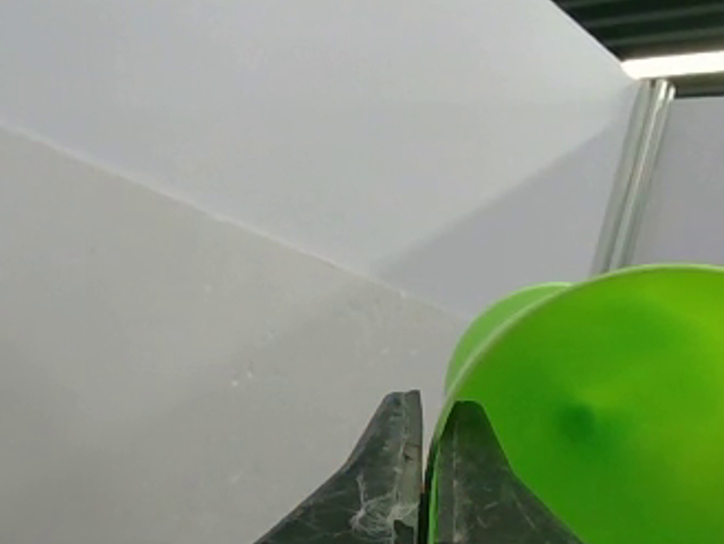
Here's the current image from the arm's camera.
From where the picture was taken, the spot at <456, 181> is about 86.1 cm away.
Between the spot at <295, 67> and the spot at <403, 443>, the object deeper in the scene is the spot at <295, 67>.
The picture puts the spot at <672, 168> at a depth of 100.7 cm.
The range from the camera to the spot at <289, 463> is 75.2 cm.
